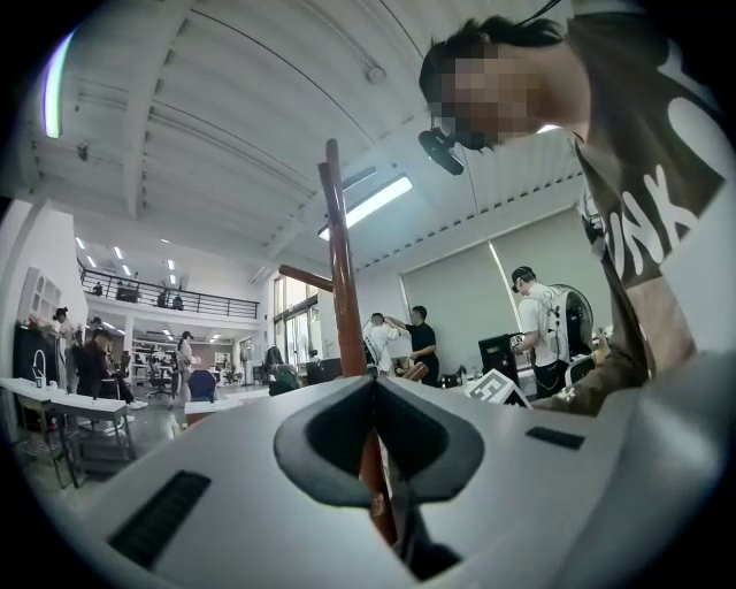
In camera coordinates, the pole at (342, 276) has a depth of 23.7 cm.
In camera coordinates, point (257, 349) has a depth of 533.2 cm.
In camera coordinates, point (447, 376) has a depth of 245.6 cm.
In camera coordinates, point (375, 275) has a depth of 355.3 cm.
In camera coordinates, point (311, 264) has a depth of 305.3 cm.
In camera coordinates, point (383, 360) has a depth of 239.0 cm.
